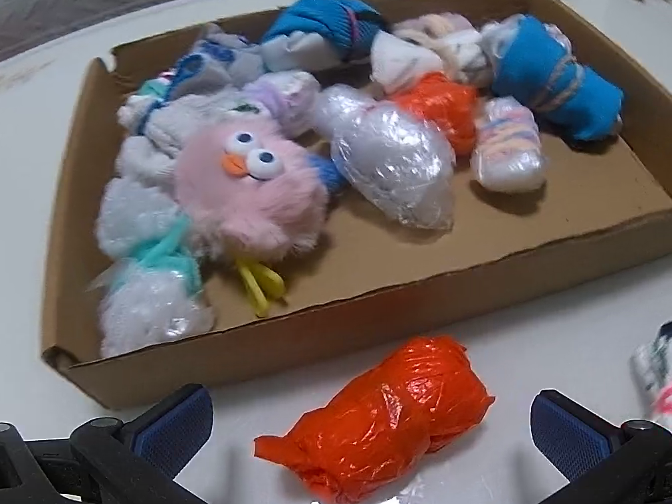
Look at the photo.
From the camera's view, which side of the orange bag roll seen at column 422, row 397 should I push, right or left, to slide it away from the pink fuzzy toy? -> left
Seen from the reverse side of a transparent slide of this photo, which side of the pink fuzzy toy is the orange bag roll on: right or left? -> left
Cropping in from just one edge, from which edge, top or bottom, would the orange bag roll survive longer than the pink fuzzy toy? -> top
